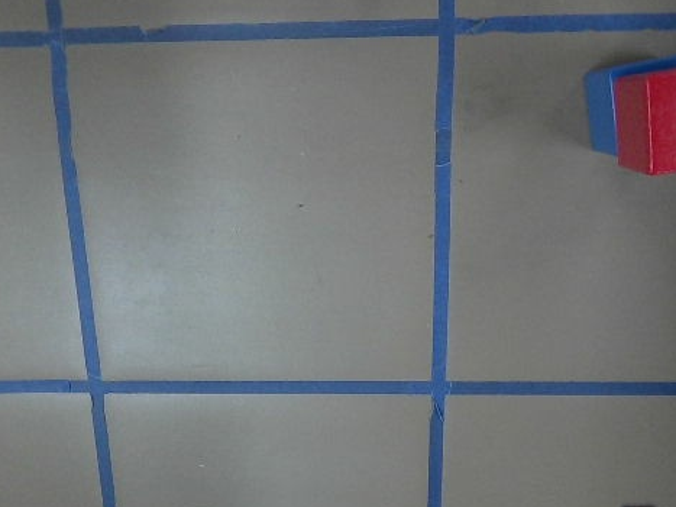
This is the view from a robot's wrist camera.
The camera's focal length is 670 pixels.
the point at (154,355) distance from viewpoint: 0.48 metres
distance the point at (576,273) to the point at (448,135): 0.13 metres
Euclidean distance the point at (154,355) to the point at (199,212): 0.11 metres
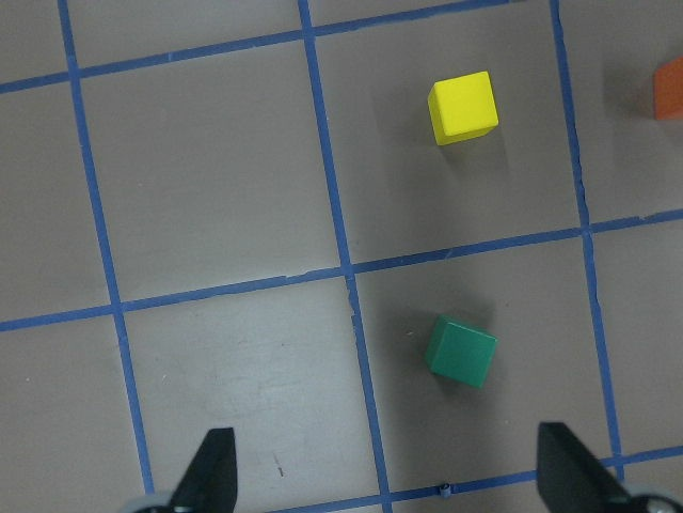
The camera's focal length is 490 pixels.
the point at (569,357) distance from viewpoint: 0.50 metres
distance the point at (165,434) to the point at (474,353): 0.32 metres
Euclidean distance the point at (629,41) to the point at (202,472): 0.55 metres
